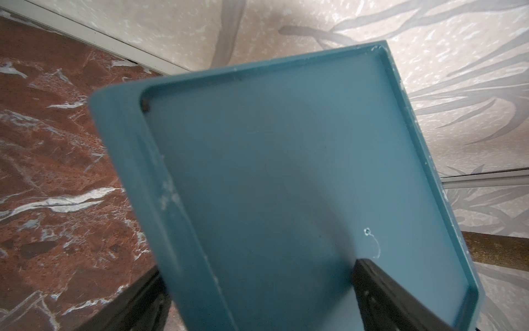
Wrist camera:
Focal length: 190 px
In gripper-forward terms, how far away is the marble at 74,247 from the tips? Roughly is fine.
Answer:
0.09 metres
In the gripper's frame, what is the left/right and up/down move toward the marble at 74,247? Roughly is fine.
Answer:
0.22 metres to the left, 0.09 metres down
